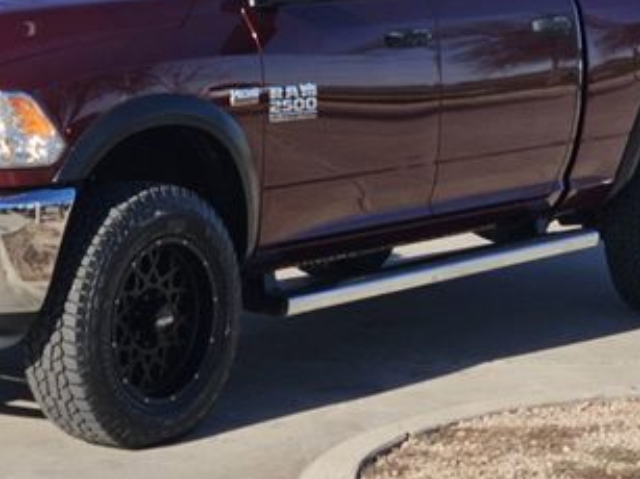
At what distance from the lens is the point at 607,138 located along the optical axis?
29.4 feet

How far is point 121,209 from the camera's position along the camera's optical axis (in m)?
6.53

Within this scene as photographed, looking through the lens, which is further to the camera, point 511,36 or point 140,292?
point 511,36

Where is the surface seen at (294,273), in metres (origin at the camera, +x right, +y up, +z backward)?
(-0.13, -0.17, -10.19)

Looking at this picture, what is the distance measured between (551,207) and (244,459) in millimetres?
2583

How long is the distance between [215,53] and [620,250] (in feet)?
10.2

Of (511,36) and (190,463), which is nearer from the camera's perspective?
(190,463)

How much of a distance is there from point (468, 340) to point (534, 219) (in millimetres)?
615

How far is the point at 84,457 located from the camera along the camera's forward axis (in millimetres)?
6731

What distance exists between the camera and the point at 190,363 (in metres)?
6.97

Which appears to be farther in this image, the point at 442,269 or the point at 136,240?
the point at 442,269

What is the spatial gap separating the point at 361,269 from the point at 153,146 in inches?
82.2

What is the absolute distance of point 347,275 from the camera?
27.8ft

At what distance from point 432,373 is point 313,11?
1.70 m

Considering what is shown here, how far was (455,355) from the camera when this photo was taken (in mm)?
8668

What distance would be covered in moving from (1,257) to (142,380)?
0.83 meters

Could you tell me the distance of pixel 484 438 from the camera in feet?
22.5

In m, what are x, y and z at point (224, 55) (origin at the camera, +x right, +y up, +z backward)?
(-0.33, 0.64, -6.93)

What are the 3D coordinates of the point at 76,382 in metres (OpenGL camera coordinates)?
(-0.79, -0.46, -6.49)

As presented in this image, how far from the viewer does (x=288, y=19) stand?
23.8ft

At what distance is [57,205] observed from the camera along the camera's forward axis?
6.31m
